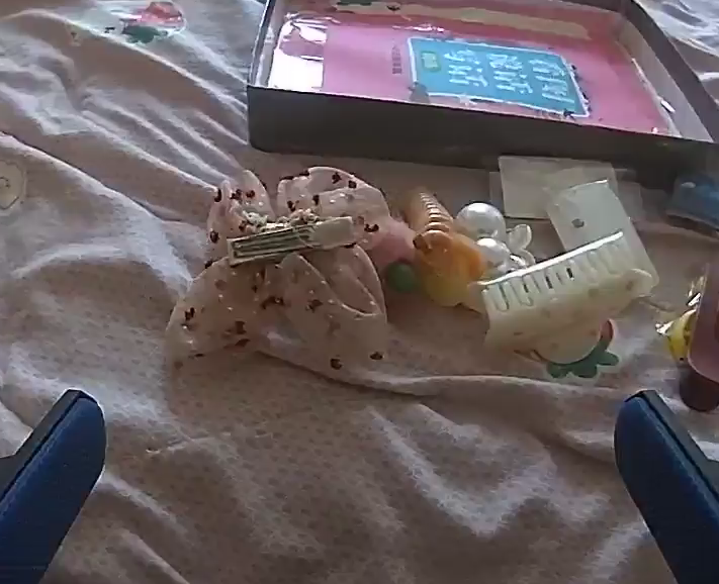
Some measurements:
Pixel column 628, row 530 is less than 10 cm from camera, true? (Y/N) N.
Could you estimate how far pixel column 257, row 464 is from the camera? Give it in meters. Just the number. 0.208
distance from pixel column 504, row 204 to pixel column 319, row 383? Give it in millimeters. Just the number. 145
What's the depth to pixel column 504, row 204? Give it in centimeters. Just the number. 31.3
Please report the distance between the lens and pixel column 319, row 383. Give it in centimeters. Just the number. 23.0
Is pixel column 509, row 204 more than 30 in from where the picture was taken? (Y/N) N.
